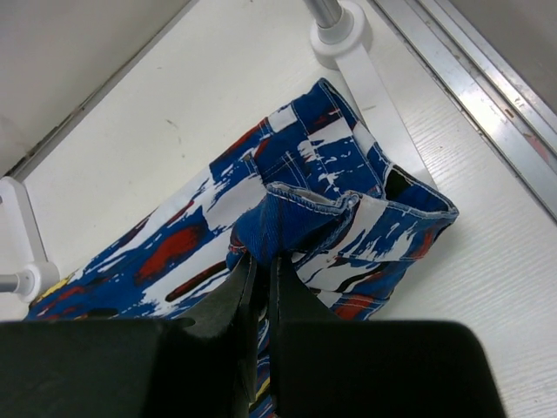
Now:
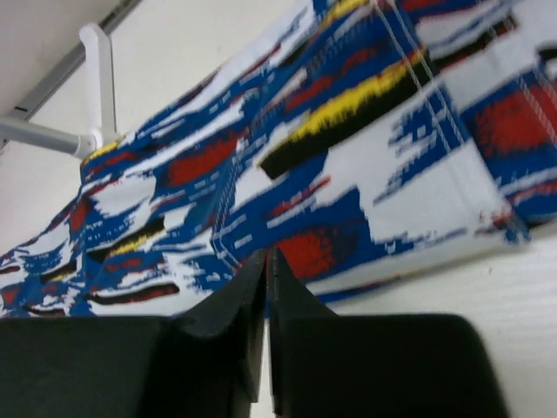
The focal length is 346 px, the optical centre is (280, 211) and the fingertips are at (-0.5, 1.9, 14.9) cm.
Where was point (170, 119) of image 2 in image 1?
[113, 257]
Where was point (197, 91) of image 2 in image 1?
[134, 234]
